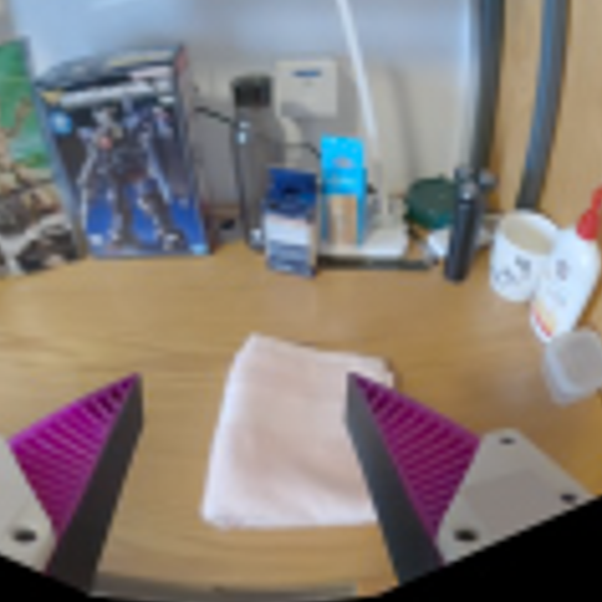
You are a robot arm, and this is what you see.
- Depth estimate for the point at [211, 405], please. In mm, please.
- Approximately 483 millimeters.
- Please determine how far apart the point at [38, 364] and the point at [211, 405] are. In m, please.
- About 0.243 meters, straight-line.
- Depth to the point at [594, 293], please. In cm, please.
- 46.8 centimeters.
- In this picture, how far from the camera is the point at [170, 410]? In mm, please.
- Roughly 477 millimeters from the viewpoint.
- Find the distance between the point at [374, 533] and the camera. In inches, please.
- Maybe 14.7 inches.
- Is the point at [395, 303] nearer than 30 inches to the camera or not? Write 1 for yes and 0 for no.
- 1
